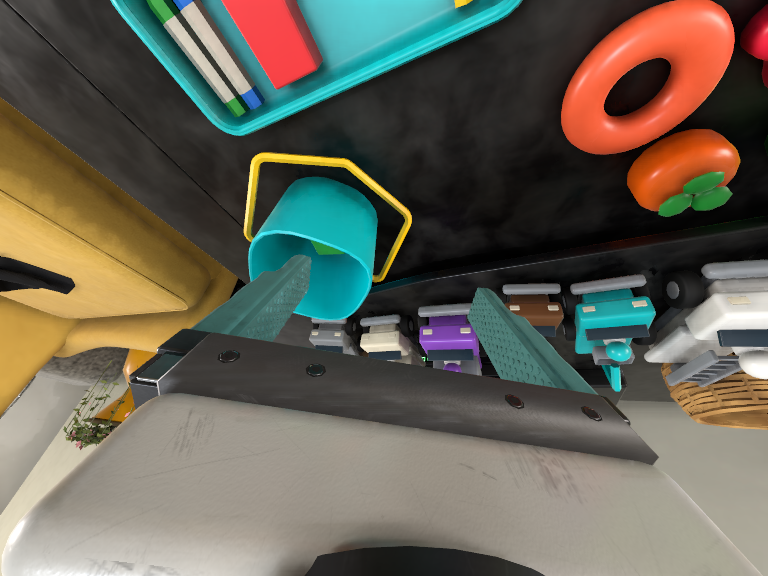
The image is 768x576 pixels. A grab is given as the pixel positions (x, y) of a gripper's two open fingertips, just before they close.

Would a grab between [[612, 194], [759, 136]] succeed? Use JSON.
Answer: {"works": true}

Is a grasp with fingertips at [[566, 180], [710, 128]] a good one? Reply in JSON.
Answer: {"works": false, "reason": "slips"}

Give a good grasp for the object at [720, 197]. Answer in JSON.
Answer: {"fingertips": [[614, 193], [757, 140]]}

